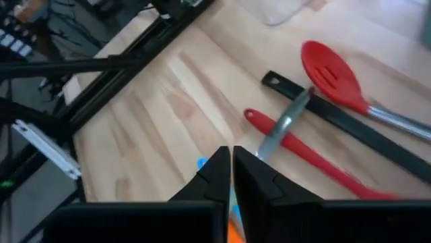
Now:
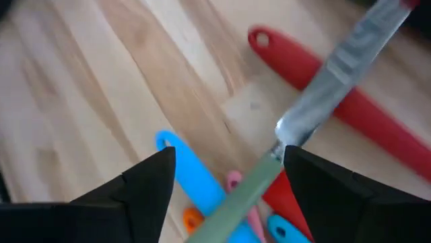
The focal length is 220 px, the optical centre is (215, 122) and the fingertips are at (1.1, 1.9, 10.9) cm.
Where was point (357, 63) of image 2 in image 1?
[289, 121]
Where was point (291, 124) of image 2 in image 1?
[264, 149]
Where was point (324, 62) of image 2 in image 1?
[277, 122]
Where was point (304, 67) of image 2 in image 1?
[268, 125]
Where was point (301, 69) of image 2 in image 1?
[267, 126]
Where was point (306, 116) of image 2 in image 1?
[268, 145]
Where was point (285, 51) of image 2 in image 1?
[260, 118]
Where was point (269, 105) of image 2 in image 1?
[255, 145]
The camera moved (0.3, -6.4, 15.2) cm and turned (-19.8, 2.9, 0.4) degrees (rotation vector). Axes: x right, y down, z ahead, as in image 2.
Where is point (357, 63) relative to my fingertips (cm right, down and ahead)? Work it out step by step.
In image 1: (289, 121)
Lens distortion: small
With the camera's turn undone = (289, 121) rotated by (19.8, -2.9, -0.4) degrees = (281, 42)
Disparity in x = 281 - 357 = -76 px
Pixels from centre = 281 - 215 = 66 px
Depth = (focal length · move right - pixels from centre · move ahead) / disparity = (220 · 0.3 - 66 · 15.2) / (-76) = (66 - 1003.2) / (-76) = -937.2 / (-76) = 12.3 cm
Right of the camera ≈ 8.1 cm
Down from the camera ≈ -3.3 cm
From the fingertips = (right, down, depth) - fingertips = (8.1, -3.3, 12.3) - (1.1, 1.9, 10.9) = (7.0, -5.2, 1.4) cm
Between the fingers? no
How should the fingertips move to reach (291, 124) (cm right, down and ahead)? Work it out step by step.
In image 1: (264, 149)
Lens distortion: small
With the camera's turn undone = (264, 149) rotated by (19.8, -2.9, -0.4) degrees = (253, 72)
Disparity in y = 72 - 124 = -52 px
Pixels from centre = 72 - 122 = -50 px
Depth = (focal length · move down - pixels from centre · move ahead) / disparity = (220 · (-6.4) - (-50) · 15.2) / (-52) = (-1408 - (-760)) / (-52) = -648 / (-52) = 12.5 cm
Right of the camera = (x - centre x) · depth / focal length = (291 - 215) · 12.5 / 220 = 4.3 cm
Down from the camera = (y - centre y) · depth / focal length = (124 - 122) · 12.5 / 220 = 0.1 cm
From the fingertips = (right, down, depth) - fingertips = (4.3, 0.1, 12.5) - (1.1, 1.9, 10.9) = (3.2, -1.8, 1.6) cm
Between the fingers? no
